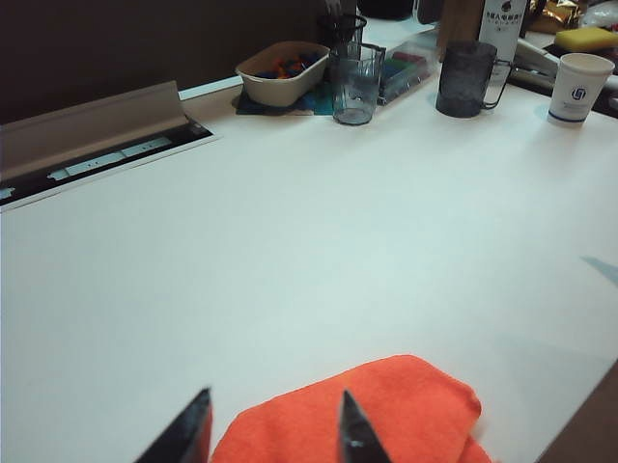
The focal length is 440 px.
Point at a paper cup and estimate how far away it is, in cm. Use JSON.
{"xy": [577, 86], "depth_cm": 63.1}
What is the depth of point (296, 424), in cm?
29.1
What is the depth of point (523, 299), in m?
0.411
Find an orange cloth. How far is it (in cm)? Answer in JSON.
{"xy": [386, 409], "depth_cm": 30.9}
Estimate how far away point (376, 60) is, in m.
0.635
